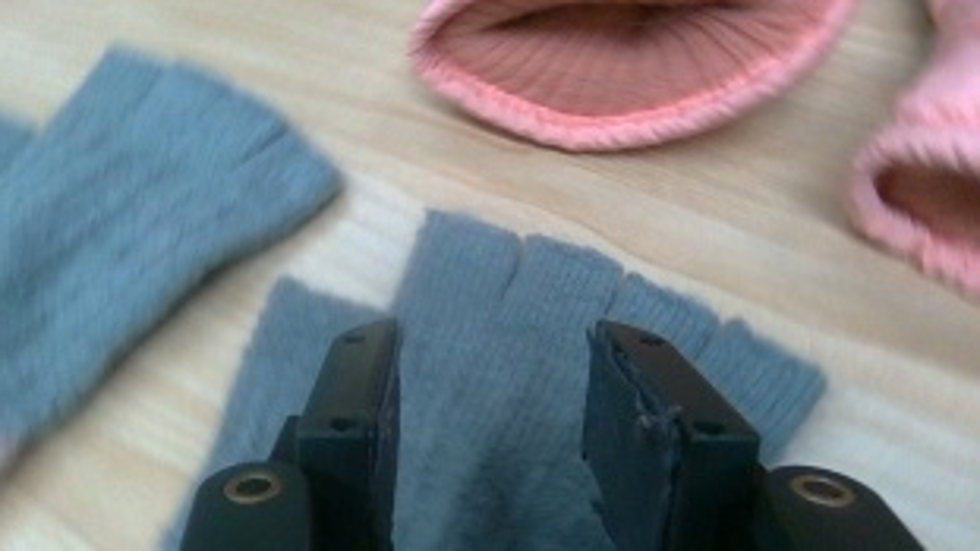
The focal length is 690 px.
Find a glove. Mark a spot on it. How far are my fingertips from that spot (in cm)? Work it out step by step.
Where the fingertips would meet: pixel (481, 388), depth ≈ 11.2 cm
Glove: pixel (597, 58), depth ≈ 17.1 cm
Ahead = object depth − fingertip depth = 17.1 − 11.2 = 5.9 cm
Right of the fingertips ≈ 3.4 cm
Down from the fingertips ≈ -7.9 cm
Straight-line distance = √(ahead² + right² + down²) = √(5.9² + 3.4² + (-7.9)²) = 10.4 cm
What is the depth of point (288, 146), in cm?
18.3
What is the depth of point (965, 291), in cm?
15.7
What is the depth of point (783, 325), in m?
0.159
